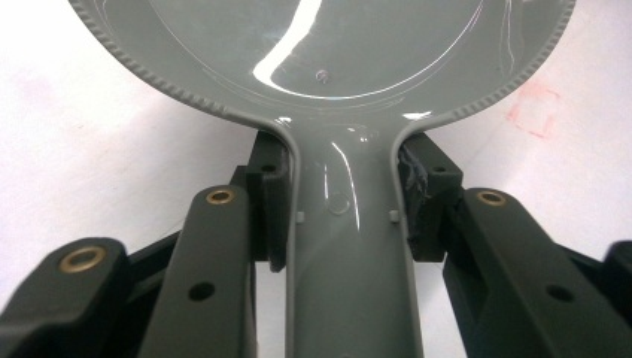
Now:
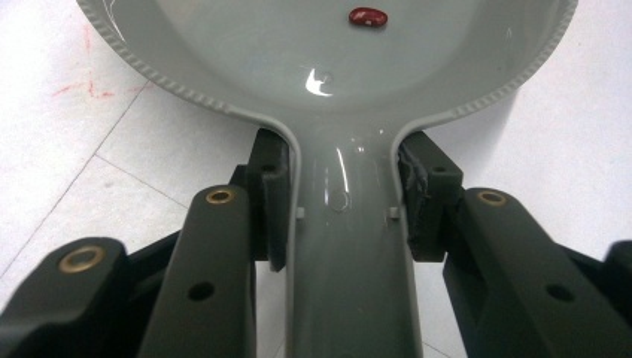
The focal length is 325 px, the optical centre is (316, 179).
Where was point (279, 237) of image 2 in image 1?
on the gripper
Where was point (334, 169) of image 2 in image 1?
moved
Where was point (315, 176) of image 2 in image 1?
moved
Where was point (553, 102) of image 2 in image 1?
[590, 172]
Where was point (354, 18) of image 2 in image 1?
hidden
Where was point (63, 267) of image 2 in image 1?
on the gripper
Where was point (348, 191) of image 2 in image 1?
moved
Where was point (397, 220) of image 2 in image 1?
moved
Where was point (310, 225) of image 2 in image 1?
moved
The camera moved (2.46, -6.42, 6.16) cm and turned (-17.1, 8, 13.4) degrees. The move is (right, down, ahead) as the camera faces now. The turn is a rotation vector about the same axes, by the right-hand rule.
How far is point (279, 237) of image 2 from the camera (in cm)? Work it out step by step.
In image 1: it moves with the camera, so can't triangulate
Depth by eye ~ 8.1 cm
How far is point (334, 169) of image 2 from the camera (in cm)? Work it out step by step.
In image 1: it moved, so can't triangulate
Depth by eye ~ 9.4 cm
